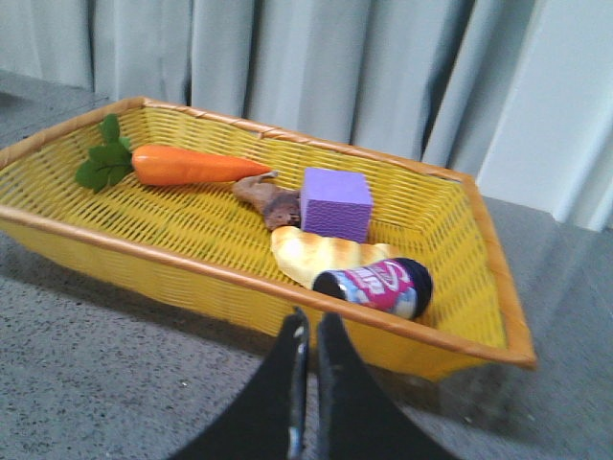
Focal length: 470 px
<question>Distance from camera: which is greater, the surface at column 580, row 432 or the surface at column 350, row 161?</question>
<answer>the surface at column 350, row 161</answer>
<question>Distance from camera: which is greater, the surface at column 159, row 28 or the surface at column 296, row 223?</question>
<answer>the surface at column 159, row 28</answer>
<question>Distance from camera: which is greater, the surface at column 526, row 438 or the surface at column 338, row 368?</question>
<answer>the surface at column 526, row 438</answer>
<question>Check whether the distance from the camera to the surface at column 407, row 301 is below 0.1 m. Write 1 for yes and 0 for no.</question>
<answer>0</answer>
